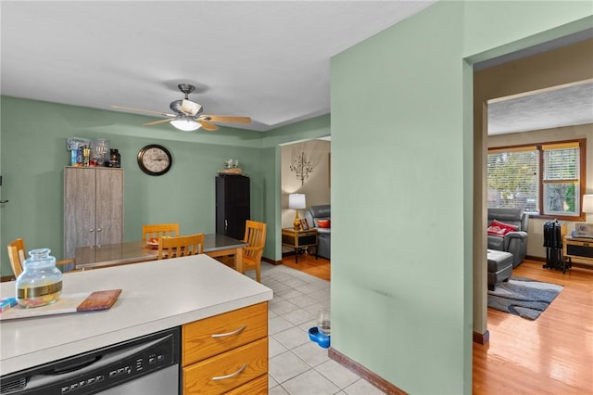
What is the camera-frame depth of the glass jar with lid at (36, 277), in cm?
105.8
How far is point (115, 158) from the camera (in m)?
4.00
